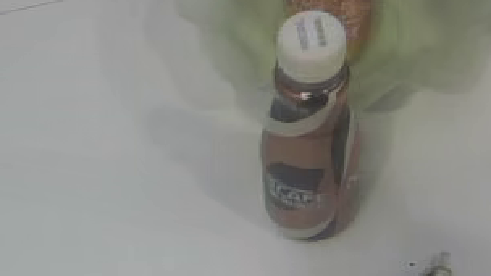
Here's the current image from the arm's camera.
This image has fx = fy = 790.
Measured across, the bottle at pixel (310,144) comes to 4.7 cm.
